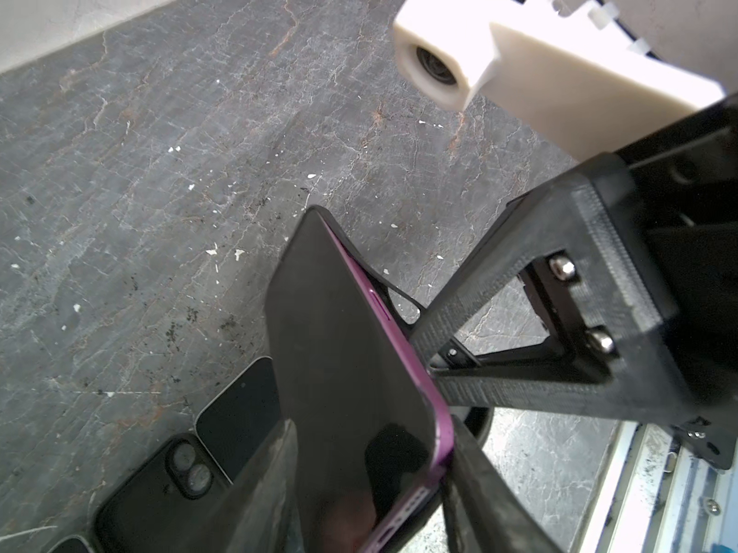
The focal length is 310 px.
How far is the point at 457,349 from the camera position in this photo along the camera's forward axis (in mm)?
102

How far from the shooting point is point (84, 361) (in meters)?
0.244

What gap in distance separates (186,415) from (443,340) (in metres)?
0.229

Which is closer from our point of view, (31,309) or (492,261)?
(492,261)

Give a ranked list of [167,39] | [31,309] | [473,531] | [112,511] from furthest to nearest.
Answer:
[167,39] → [31,309] → [112,511] → [473,531]

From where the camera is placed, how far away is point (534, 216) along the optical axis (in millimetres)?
82

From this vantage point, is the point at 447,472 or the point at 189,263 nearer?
the point at 447,472

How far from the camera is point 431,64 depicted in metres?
0.101

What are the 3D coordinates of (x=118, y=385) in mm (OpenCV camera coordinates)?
(-193, 78, 241)

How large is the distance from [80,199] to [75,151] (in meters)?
0.061

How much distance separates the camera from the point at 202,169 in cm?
32.1

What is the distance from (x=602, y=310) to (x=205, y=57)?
1.603 feet

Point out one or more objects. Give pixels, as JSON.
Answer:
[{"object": "purple phone", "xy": [347, 384]}]

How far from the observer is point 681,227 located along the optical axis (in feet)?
0.230

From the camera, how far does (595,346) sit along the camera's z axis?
8.1 cm

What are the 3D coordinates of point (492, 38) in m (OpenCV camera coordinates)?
(0.036, -0.065, 0.088)

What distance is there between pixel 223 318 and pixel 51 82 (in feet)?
1.137

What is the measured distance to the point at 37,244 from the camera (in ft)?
0.898
